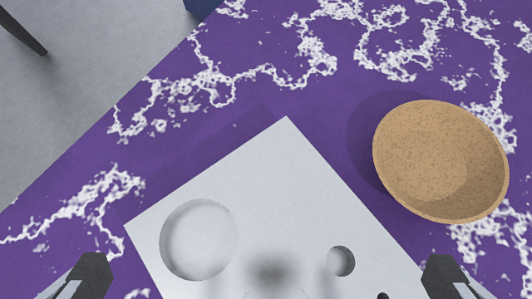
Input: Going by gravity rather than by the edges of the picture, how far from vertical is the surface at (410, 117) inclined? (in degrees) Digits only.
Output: 42
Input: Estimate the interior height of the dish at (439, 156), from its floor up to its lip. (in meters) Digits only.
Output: 0.018
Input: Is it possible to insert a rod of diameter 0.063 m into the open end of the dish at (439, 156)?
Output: Yep
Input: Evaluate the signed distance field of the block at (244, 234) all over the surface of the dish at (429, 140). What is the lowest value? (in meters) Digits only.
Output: 0.021
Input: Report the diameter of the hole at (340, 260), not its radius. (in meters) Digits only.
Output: 0.019
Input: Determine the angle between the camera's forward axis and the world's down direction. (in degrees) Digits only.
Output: 22
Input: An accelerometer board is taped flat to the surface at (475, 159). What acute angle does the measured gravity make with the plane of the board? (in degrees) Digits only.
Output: 45
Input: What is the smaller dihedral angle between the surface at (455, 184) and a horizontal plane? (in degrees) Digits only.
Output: 0
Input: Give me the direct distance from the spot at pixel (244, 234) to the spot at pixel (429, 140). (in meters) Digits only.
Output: 0.171
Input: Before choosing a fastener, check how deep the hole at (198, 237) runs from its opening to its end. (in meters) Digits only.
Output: 0.013
